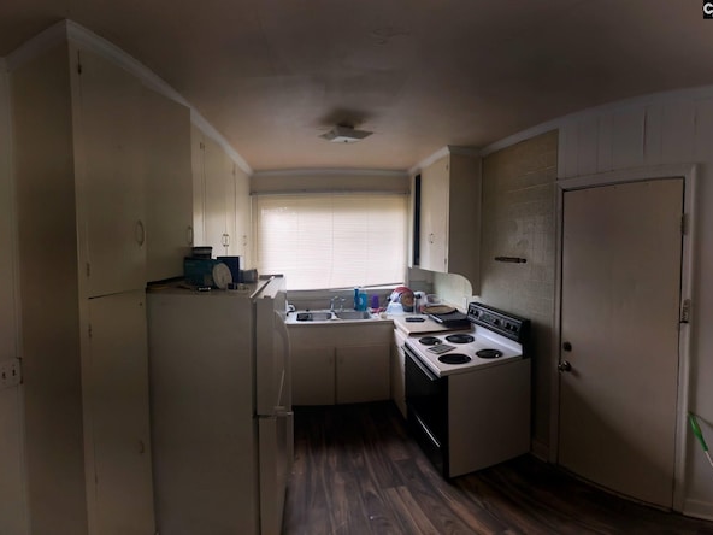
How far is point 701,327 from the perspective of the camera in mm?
1784

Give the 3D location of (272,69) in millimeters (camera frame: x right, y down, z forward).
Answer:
(-385, -909, 1519)

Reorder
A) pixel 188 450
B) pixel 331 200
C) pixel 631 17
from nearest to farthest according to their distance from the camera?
pixel 631 17 → pixel 188 450 → pixel 331 200

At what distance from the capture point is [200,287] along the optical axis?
162 cm

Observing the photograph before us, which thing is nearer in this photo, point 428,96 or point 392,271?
point 428,96

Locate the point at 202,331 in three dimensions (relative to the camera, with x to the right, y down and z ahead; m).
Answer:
(-0.69, 0.29, 1.49)

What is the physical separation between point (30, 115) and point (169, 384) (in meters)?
1.18

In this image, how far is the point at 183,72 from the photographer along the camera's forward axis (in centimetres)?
154

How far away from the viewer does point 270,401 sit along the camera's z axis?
1.53m

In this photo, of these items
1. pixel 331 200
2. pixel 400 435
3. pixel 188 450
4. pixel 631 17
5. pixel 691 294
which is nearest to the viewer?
pixel 631 17

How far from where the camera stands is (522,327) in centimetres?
236

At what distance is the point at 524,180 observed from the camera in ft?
8.25

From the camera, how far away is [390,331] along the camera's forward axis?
3.26 metres

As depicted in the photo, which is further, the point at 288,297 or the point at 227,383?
the point at 288,297

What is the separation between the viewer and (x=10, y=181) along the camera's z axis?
1261 millimetres

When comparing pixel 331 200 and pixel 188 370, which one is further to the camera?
pixel 331 200

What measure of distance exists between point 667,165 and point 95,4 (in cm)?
267

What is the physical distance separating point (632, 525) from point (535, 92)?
2386 millimetres

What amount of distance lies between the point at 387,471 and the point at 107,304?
198cm

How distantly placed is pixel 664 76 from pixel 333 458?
2.96 m

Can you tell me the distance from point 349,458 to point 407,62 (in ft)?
8.20

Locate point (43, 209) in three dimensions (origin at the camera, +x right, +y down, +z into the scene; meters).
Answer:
(-1.14, -0.21, 1.21)

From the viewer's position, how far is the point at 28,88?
4.00 feet
